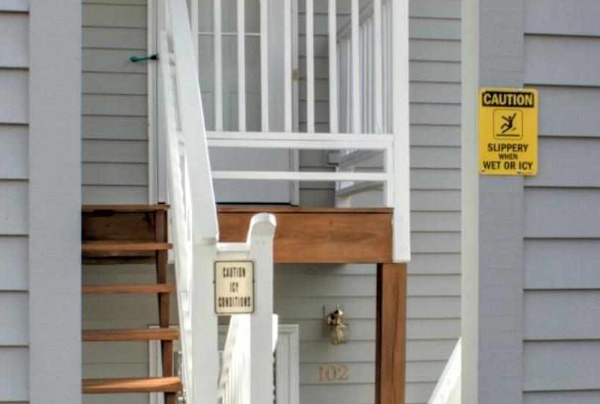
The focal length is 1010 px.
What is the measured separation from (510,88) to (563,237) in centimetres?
46

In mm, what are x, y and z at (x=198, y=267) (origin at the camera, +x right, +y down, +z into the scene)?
(-382, 247, 3769)

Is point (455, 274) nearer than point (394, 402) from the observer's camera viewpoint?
No

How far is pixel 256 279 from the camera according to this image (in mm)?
3771

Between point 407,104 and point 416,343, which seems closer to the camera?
point 407,104

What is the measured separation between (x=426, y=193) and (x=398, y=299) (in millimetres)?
1264

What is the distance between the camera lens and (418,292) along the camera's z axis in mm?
6555

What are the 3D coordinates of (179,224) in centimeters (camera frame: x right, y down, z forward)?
(-55, 10, 458)

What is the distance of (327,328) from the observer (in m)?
6.47

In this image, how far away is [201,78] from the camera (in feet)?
20.6

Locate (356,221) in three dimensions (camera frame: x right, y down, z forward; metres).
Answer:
(0.29, 0.10, 5.20)

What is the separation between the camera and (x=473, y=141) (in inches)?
114

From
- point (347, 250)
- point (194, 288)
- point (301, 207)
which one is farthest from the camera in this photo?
point (301, 207)

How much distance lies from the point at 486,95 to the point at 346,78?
10.9 ft

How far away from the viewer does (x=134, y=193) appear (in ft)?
20.2

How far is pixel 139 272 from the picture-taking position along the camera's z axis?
6.20 metres

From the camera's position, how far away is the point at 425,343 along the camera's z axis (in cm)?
656

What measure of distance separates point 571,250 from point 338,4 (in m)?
3.79

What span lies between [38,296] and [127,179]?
3531mm

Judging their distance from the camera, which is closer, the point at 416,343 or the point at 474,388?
the point at 474,388

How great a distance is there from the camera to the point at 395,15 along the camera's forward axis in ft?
17.4

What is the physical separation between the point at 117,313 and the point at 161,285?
97 centimetres

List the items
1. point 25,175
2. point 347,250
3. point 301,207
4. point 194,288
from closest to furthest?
point 25,175 → point 194,288 → point 347,250 → point 301,207
